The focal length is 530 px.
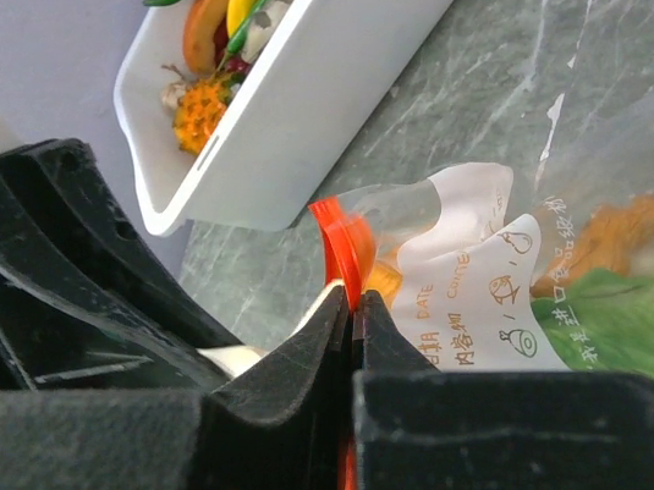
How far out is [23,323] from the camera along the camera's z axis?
19.5 centimetres

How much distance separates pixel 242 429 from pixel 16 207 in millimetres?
180

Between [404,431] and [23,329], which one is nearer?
[404,431]

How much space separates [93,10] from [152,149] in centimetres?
21.3

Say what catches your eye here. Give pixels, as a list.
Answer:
- orange-red zipper strip (341,245)

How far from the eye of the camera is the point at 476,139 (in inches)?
16.76

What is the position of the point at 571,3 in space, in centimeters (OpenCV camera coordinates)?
(18.7, -18.5, 38.4)

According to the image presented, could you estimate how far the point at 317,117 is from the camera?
484mm

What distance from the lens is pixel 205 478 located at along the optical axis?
0.036m

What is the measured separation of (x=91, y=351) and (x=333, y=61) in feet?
1.058

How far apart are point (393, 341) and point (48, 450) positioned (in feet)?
0.244

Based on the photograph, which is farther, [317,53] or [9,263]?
[317,53]

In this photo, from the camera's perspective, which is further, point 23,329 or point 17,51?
point 17,51

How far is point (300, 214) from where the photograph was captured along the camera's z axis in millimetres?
581

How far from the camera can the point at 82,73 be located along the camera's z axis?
26.42 inches

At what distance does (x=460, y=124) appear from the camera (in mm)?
441

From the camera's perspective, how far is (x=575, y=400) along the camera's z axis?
1.28 inches

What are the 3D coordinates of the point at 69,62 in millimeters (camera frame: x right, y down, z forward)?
(-308, -219, 660)
